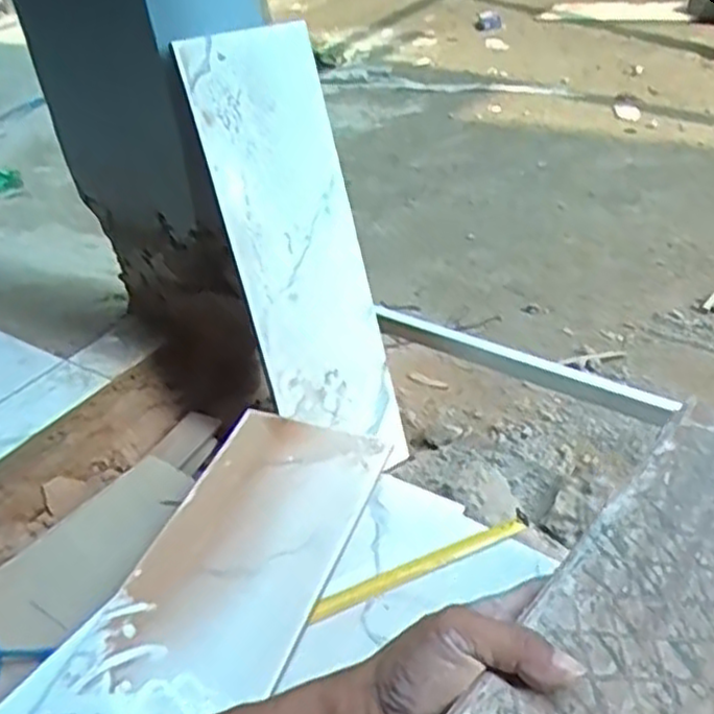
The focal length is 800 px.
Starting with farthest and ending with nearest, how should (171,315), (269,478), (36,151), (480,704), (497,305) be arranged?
1. (36,151)
2. (497,305)
3. (171,315)
4. (269,478)
5. (480,704)

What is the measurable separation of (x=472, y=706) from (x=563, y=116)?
74.07 inches

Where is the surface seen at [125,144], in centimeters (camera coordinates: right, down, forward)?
(-29.6, -27.2, 101.2)

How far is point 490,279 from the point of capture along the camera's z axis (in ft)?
4.473

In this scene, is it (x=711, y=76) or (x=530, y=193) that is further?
(x=711, y=76)

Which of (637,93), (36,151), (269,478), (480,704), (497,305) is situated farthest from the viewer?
(36,151)

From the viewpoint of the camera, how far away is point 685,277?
52.14 inches

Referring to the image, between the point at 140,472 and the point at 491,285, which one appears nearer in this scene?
the point at 140,472

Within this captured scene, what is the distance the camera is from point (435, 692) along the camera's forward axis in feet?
1.134

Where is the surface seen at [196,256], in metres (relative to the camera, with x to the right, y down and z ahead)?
(-0.183, -0.115, 0.903)

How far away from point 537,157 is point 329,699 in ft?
5.330

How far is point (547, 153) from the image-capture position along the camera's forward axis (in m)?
1.814

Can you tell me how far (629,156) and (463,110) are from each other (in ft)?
1.702

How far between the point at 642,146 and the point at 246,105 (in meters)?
1.282

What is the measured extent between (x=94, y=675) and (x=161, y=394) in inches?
16.37

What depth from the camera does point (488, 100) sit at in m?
2.173

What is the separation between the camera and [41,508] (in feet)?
2.745

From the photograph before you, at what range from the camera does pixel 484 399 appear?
108.3 cm

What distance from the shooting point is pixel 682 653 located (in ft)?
1.310

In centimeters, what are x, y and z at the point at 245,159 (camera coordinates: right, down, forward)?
(-11.2, -19.9, 79.9)

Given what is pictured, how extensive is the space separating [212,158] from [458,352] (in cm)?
38.9

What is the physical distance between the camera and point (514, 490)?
34.86 inches
